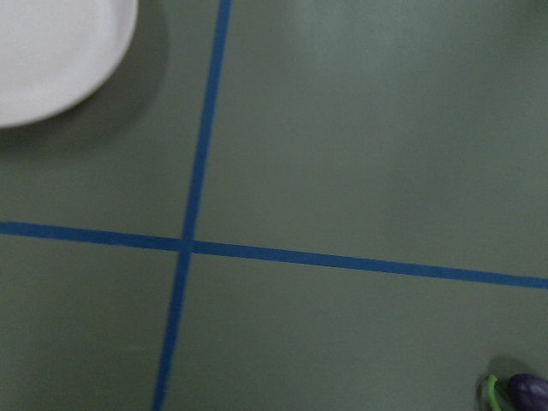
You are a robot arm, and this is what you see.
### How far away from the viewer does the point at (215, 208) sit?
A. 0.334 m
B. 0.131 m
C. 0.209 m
A

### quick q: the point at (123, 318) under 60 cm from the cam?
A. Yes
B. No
A

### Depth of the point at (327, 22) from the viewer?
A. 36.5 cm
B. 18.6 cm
A

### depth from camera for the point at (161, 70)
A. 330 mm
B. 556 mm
A

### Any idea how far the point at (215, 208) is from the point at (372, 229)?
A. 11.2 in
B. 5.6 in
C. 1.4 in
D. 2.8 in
B

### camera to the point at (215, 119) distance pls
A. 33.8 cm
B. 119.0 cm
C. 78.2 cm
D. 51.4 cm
A

